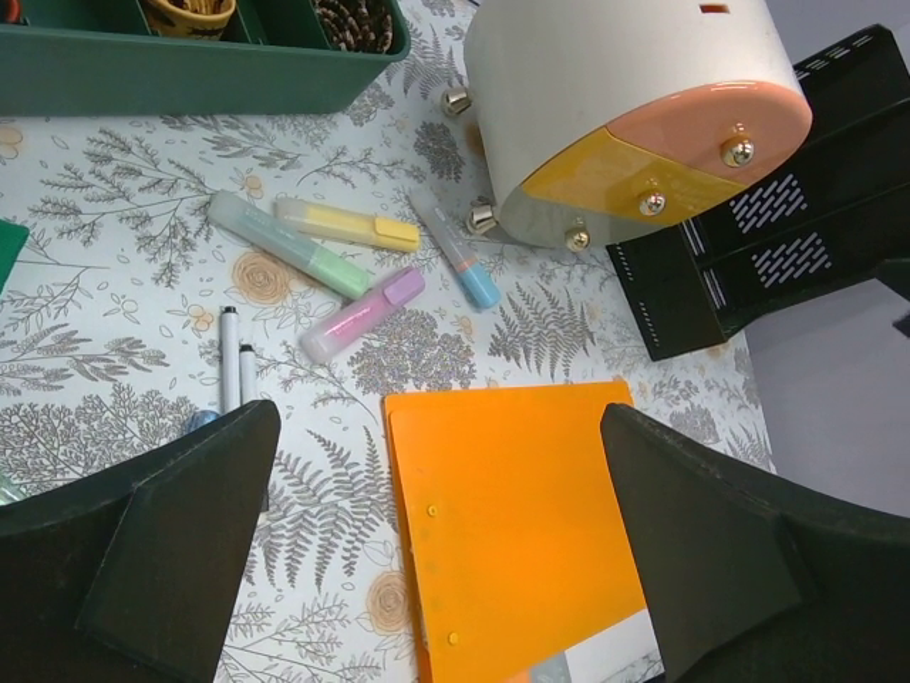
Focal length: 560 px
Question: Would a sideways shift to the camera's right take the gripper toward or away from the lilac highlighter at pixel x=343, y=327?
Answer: away from

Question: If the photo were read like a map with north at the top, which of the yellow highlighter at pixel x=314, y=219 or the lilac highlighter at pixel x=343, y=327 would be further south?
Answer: the lilac highlighter

